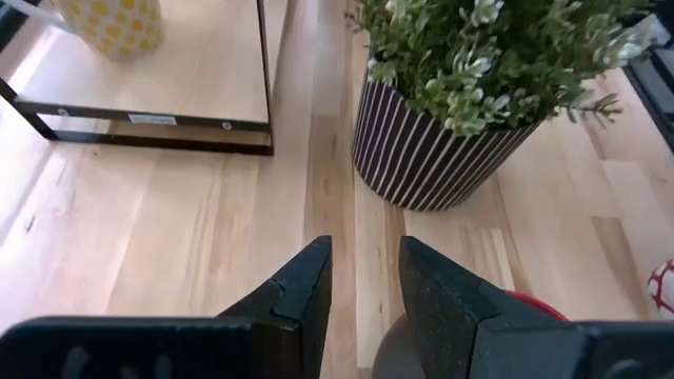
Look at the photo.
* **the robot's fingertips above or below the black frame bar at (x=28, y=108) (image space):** Below
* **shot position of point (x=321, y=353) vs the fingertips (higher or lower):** Lower
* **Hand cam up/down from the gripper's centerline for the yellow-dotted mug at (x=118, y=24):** Up
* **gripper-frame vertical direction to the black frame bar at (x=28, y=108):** Up
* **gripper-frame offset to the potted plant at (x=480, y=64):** 5.7 centimeters to the right; 5.7 centimeters up; 7.6 centimeters forward
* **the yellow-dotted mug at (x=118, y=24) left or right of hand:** Left
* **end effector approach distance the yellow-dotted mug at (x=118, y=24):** 20.6 centimeters
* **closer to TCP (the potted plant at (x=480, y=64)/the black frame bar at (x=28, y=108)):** The potted plant
